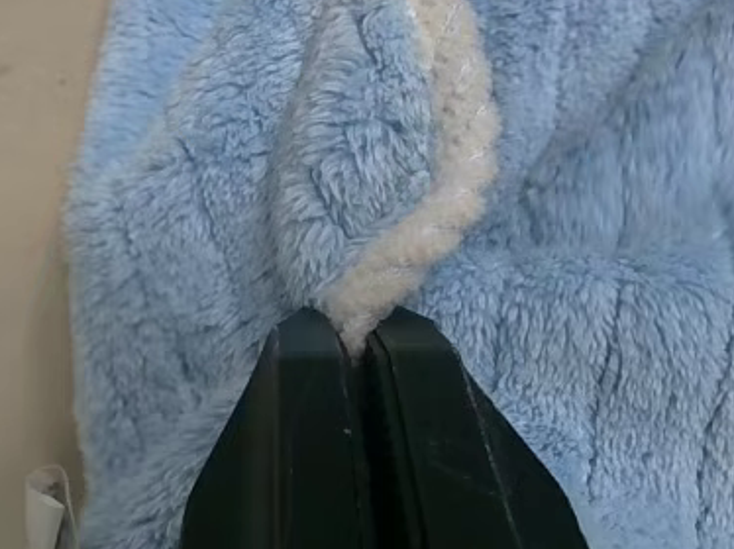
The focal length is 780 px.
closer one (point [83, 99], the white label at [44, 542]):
the white label at [44, 542]
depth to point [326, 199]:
9.6 cm
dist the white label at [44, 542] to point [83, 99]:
7.5 cm
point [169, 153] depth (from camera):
10.9 cm
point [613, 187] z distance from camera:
10.5 cm
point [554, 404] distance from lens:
9.7 cm
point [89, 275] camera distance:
10.6 cm
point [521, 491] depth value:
6.7 cm
